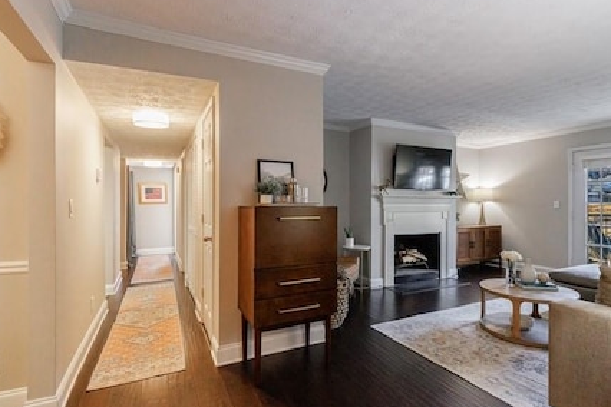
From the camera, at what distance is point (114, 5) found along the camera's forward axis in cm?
214

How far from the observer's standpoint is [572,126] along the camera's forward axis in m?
4.90

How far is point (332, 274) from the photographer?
2496 mm

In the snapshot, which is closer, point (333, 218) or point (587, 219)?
point (333, 218)

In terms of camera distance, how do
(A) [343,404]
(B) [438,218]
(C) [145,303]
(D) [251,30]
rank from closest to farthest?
(A) [343,404] < (D) [251,30] < (C) [145,303] < (B) [438,218]

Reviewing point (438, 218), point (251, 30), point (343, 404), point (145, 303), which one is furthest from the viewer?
point (438, 218)

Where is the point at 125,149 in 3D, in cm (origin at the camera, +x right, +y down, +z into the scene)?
(-273, -82, 539)

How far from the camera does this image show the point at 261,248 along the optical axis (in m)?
2.31

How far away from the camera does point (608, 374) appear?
1.50 m

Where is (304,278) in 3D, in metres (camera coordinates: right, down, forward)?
(0.01, 0.55, 2.42)

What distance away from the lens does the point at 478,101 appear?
383cm

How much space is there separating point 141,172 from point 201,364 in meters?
6.87

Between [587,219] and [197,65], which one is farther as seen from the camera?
[587,219]

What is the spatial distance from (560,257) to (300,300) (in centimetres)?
516

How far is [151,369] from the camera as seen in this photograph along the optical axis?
2530 mm

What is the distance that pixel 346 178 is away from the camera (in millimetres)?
5348

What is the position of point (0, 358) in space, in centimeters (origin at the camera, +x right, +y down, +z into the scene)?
(-170, 88, 202)

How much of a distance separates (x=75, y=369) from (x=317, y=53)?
2.90 m

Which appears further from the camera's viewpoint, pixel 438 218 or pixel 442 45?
pixel 438 218

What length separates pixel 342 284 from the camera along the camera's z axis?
319cm

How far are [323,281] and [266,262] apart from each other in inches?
18.5

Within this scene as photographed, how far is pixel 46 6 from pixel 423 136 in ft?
15.3

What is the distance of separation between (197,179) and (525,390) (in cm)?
364
